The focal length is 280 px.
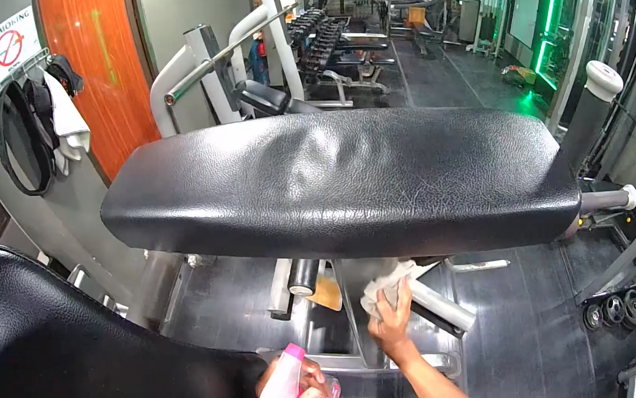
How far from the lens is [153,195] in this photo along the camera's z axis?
26.4 centimetres

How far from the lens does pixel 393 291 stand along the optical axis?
407 mm

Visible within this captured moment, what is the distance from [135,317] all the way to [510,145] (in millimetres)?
442

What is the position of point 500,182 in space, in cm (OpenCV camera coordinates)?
(15.3, -1.3, 19.9)

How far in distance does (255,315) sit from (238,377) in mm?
1394

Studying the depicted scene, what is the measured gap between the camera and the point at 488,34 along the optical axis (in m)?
4.000

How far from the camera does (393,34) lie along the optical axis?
15.528 feet

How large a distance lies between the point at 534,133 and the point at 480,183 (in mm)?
108

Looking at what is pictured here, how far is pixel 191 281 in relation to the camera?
173.8cm

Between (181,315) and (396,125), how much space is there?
1.788 meters

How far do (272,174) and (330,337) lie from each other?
1.484 meters

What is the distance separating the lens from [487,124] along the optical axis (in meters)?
0.241

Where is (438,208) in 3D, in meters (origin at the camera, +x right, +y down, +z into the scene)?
(0.093, 0.008, 0.203)

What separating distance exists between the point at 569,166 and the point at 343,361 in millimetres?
1166

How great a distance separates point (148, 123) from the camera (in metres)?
1.402

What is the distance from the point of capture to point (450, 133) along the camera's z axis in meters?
0.242

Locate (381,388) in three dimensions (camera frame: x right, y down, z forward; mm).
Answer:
(280, 911, 1093)

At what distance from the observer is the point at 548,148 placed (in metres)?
0.208
